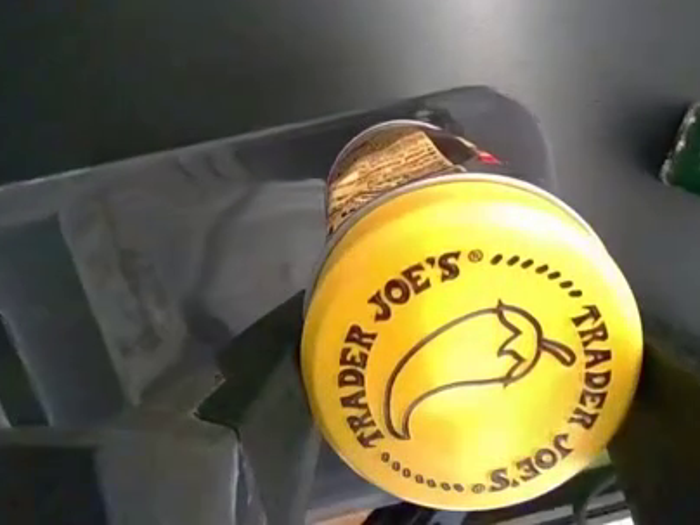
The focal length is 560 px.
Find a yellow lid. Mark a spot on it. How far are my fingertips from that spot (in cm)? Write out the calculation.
Where the fingertips would meet: pixel (460, 310), depth ≈ 10.9 cm
Yellow lid: pixel (473, 328), depth ≈ 7.5 cm
Forward = object depth − fingertip depth = 7.5 − 10.9 = -3.4 cm
Right of the fingertips ≈ -0.2 cm
Down from the fingertips ≈ -0.3 cm
Straight-line distance = √(forward² + right² + down²) = √((-3.4)² + (-0.2)² + (-0.3)²) = 3.4 cm
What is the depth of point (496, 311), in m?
0.074
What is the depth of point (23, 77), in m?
0.224
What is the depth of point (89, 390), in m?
0.228
